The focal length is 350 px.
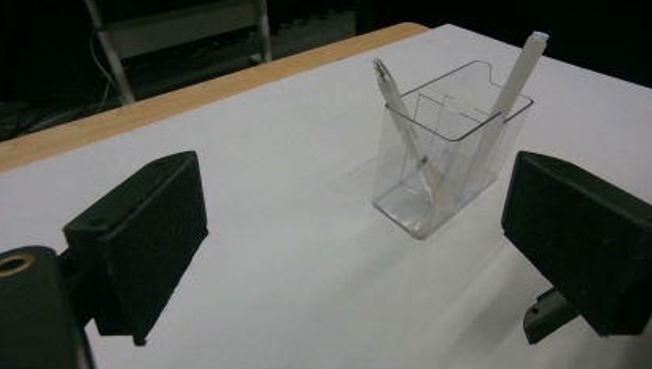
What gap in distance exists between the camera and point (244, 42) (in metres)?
2.37

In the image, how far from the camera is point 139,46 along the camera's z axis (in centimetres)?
157.1

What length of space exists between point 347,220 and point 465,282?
0.349ft

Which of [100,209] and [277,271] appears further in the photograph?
[277,271]

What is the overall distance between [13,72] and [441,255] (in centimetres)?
198.1

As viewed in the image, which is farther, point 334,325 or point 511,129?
point 511,129

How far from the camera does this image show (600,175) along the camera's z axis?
1.151 ft

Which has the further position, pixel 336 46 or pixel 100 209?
pixel 336 46

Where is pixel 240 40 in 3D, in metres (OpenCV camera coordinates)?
(-0.588, -0.996, 2.384)

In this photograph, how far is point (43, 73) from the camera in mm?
1560

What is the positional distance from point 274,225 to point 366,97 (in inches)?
9.65

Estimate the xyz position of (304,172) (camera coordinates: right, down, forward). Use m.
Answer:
(-0.022, -0.012, 0.351)

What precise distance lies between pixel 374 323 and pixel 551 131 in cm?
33.5

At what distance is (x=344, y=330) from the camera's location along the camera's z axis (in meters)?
0.23

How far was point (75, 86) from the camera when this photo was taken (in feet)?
5.42

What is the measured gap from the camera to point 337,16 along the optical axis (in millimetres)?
2763

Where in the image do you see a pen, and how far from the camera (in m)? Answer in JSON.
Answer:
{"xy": [401, 121], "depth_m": 0.242}

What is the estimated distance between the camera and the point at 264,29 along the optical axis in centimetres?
185.5
